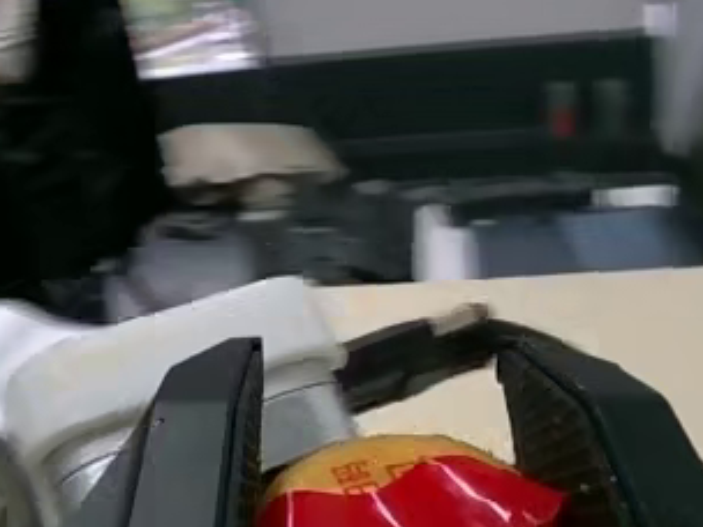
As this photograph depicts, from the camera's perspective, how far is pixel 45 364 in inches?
6.48

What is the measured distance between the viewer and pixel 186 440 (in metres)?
0.073

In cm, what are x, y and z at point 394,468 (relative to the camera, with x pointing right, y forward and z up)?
(0.4, 8.2, -1.9)

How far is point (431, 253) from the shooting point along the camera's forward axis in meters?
1.017

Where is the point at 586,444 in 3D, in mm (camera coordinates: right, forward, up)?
(20, 78, -15)

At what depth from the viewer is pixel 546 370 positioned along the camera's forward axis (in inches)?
3.50

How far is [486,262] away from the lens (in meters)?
0.986

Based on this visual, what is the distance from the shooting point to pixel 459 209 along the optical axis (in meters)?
1.109

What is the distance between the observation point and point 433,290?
68.3 centimetres

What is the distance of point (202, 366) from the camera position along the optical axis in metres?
0.088

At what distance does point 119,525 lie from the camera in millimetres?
66
